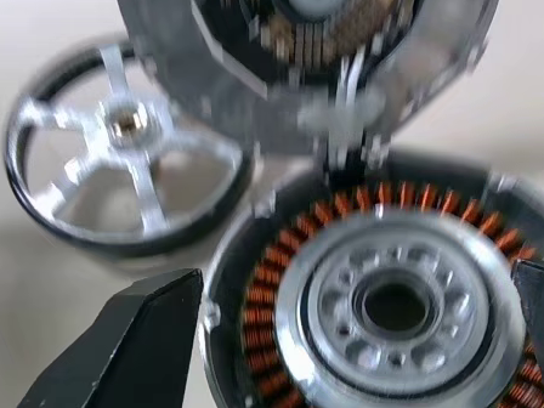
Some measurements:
The segment joining the surface at 49,380 and the surface at 363,271 has a length of 8.1 cm.
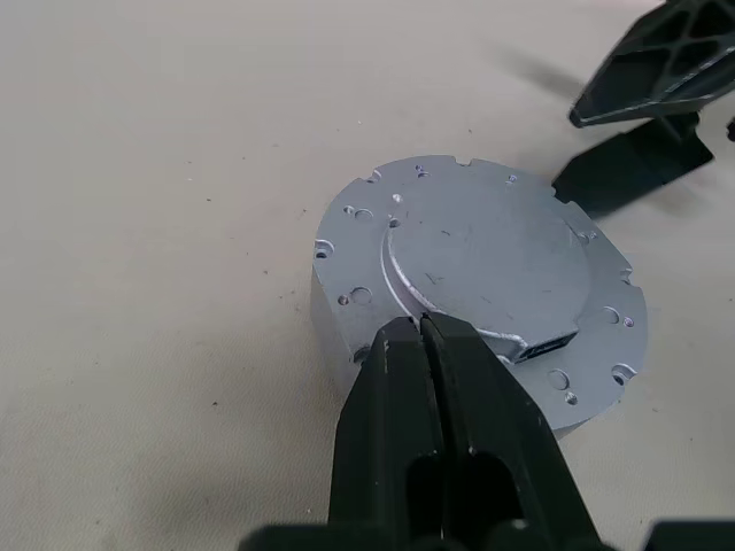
The segment joining the pale lid at 494,258 and the surface at 611,63 has a length of 7.3 cm.
